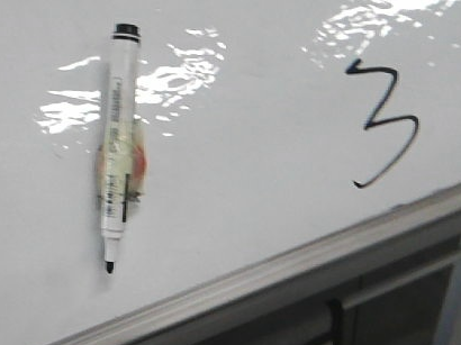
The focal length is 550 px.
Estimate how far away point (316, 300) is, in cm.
45.9
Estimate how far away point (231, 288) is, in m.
0.35
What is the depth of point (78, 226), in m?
0.33
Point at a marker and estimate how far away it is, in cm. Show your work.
Pixel: (125, 41)
Opposite edges: (110, 272), (125, 23)
Size in the image = √((125 - 110)² + (272 - 23)²) = 249 px
True size ≈ 13.7 cm
Depth = focal length · true size / size in the image = 550 · 13.7 / 249 = 30.3 cm
